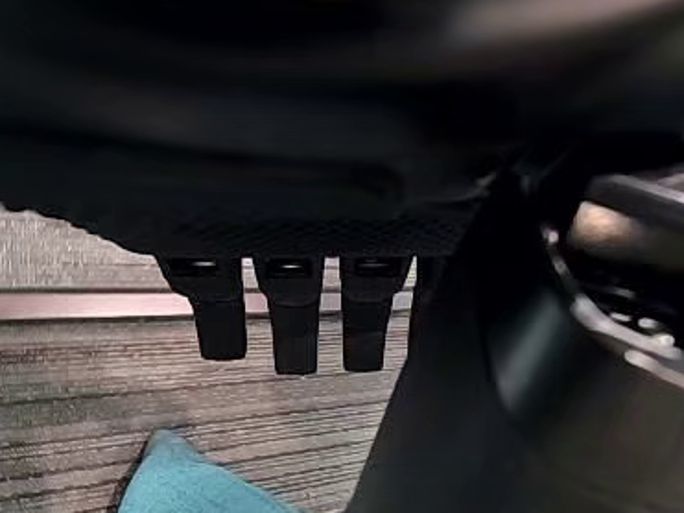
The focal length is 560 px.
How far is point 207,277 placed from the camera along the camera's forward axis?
131 millimetres

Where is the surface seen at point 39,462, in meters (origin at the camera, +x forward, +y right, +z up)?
(0.359, -0.200, -0.136)

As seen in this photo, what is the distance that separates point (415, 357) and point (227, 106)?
3.9 centimetres

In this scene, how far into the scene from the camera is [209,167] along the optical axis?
0.06 metres

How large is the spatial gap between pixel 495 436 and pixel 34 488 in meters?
0.39

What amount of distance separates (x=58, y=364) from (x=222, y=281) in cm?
30.4

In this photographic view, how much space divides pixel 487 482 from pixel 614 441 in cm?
1.4

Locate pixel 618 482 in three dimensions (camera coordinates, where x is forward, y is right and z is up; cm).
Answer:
(5.0, 2.6, -2.1)

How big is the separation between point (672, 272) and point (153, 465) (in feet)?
1.16

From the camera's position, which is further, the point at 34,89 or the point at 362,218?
the point at 362,218

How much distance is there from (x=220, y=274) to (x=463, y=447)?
8.2 centimetres

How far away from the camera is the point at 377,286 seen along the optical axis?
5.35 inches

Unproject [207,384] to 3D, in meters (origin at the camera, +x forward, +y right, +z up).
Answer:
(0.410, -0.101, -0.096)

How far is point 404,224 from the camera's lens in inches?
3.33

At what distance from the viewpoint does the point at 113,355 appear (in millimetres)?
394

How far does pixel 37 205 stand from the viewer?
0.07m

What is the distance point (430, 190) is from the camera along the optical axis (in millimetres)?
68

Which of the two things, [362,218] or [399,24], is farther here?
[362,218]

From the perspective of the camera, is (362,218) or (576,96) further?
(362,218)

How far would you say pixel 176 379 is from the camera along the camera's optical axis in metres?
0.40

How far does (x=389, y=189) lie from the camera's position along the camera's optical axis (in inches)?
2.61
